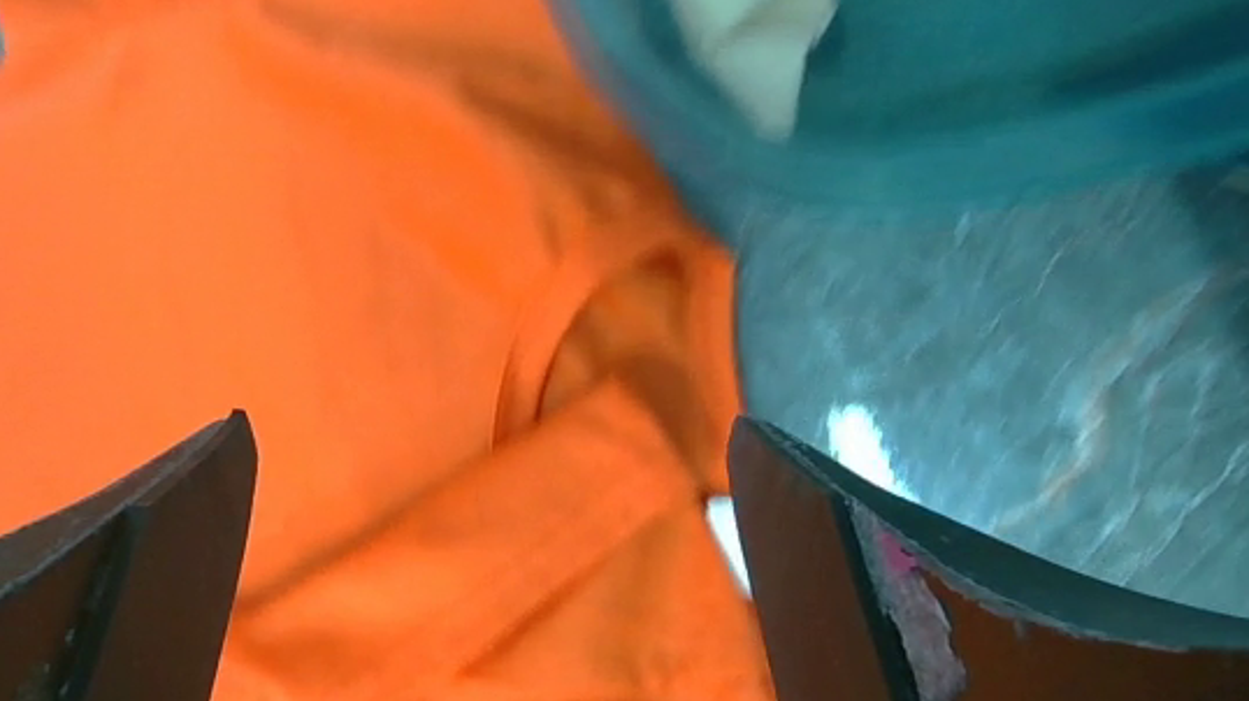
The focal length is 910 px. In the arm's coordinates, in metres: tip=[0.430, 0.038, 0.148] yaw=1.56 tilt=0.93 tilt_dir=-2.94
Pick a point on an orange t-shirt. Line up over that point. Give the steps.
Orange t-shirt: pixel (286, 165)
Going straight down, the gripper lands at: (609, 395)
Error right in the image ≈ -0.107 m
Error up in the image ≈ 0.075 m
Image right, in the arm's axes = (cos(yaw), sin(yaw)) = (cos(1.56), sin(1.56)) = (0.011, 1.000)
Image up, in the arm's axes = (-sin(yaw), cos(yaw)) = (-1.000, 0.011)
Move = error right · image right + error up · image up = -0.107 · (0.011, 1.000) + 0.075 · (-1.000, 0.011) = (-0.076, -0.106) m
Target = tip + move = (0.430, 0.038) + (-0.076, -0.106) = (0.354, -0.068) m
Length of the move = √((-0.076)² + (-0.106)²) = 0.130 m
Already lined up (within 0.02 m)? 0.130 ≥ 0.02, so no
